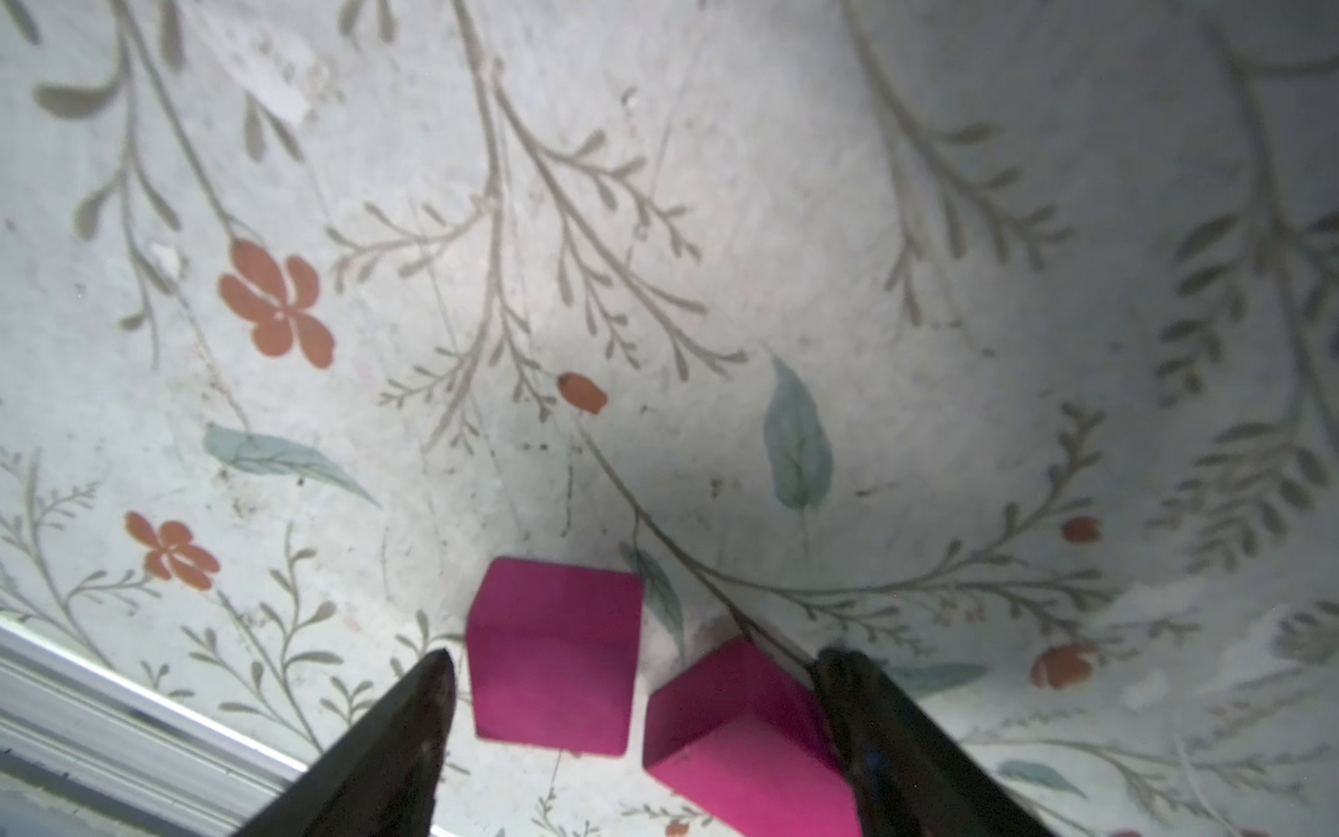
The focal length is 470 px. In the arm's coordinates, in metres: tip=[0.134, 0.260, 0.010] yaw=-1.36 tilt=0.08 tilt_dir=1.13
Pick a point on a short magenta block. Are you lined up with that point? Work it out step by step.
Short magenta block: at (555, 660)
Spot straight below the gripper: (657, 661)
Offset right in the image ≈ -0.016 m
Offset up in the image ≈ 0.016 m
Image right, in the arm's axes = (cos(yaw), sin(yaw)) = (cos(-1.36), sin(-1.36)) = (0.209, -0.978)
Image up, in the arm's axes = (-sin(yaw), cos(yaw)) = (0.978, 0.209)
Move = offset right × image right + offset up × image up = -0.016 × (0.209, -0.978) + 0.016 × (0.978, 0.209) = (0.012, 0.019) m
Target = tip + move = (0.134, 0.260) + (0.012, 0.019) = (0.146, 0.279) m
Length of the move = √(0.012² + 0.019²) = 0.022 m
Lined up (within 0.02 m)? 0.022 ≥ 0.02, so no
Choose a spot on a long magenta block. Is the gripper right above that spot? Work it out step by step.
Long magenta block: at (740, 740)
Spot straight below the gripper: (657, 661)
Offset right in the image ≈ 0.017 m
Offset up in the image ≈ -0.002 m
Image right, in the arm's axes = (cos(yaw), sin(yaw)) = (cos(-1.36), sin(-1.36)) = (0.209, -0.978)
Image up, in the arm's axes = (-sin(yaw), cos(yaw)) = (0.978, 0.209)
Move = offset right × image right + offset up × image up = 0.017 × (0.209, -0.978) + (-0.002) × (0.978, 0.209) = (0.002, -0.017) m
Target = tip + move = (0.134, 0.260) + (0.002, -0.017) = (0.136, 0.243) m
Length of the move = √(0.002² + (-0.017)²) = 0.017 m
Lined up (within 0.02 m)? 0.017 < 0.02, so yes
